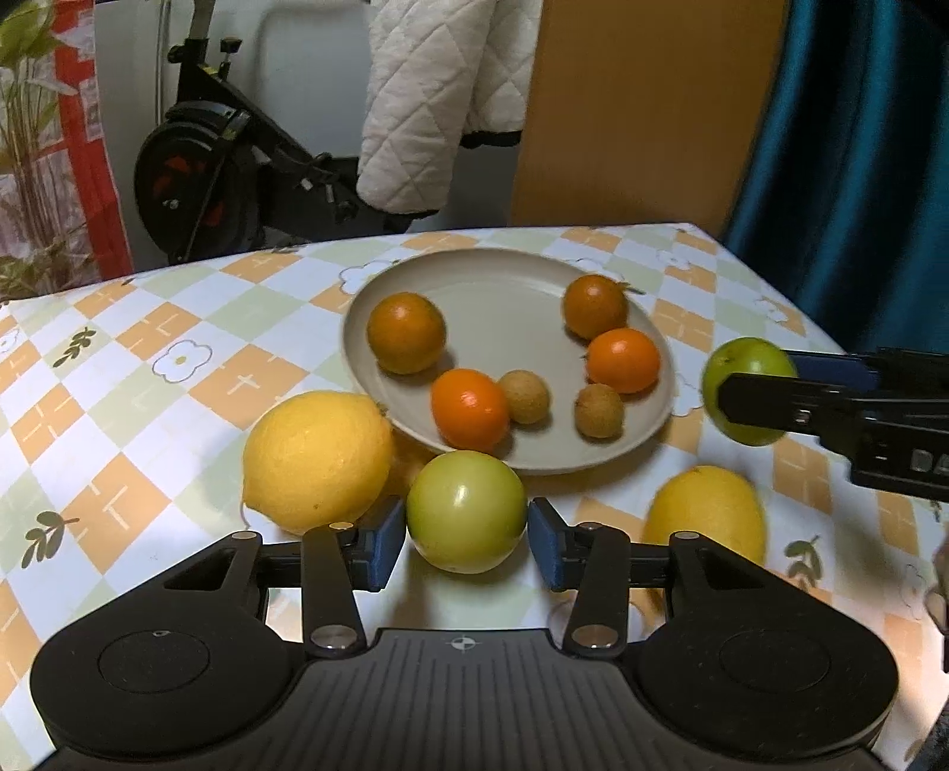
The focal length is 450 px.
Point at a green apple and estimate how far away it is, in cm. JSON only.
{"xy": [466, 504], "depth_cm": 14.0}
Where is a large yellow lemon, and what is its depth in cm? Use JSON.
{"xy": [318, 459], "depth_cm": 15.1}
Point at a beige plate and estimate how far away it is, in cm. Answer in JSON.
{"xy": [499, 298], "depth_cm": 30.2}
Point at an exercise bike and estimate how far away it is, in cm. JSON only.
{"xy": [219, 175], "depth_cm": 86.3}
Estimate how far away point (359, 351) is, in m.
0.240
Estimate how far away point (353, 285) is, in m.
0.318
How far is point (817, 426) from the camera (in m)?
0.112
